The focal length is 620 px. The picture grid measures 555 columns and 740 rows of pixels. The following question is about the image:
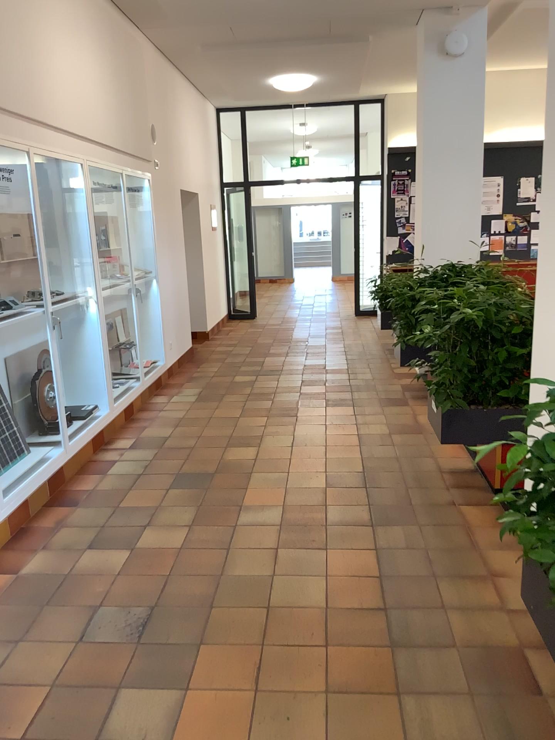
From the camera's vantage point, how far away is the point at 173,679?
2.28 meters

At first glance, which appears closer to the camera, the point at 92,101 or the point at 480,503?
the point at 480,503

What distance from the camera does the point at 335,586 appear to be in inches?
111

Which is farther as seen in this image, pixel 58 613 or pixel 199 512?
pixel 199 512

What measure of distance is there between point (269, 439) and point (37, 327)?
1900 millimetres

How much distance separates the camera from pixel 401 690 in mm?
2168

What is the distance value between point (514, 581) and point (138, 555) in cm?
180

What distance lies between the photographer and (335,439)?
15.3ft

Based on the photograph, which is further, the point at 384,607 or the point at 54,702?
the point at 384,607

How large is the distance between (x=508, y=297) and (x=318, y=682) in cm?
241

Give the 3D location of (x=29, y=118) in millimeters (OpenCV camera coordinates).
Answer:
(-1489, -1465, 3711)

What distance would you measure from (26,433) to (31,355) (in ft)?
1.93

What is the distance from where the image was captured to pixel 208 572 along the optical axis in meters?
2.96

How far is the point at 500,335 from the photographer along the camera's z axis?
3.54 m

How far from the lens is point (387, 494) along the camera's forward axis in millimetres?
3709

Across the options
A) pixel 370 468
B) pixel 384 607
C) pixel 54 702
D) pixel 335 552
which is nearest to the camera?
pixel 54 702

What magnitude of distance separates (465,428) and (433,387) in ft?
0.99

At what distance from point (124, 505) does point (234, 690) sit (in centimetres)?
172

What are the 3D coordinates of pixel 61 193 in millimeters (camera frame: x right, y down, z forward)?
(-1655, -1291, 4734)

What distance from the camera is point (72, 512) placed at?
3.66 m

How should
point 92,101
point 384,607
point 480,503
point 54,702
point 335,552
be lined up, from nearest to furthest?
point 54,702
point 384,607
point 335,552
point 480,503
point 92,101

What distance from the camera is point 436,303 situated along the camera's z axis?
370cm

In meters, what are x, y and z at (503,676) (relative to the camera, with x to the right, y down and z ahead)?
(0.81, 1.13, 2.21)
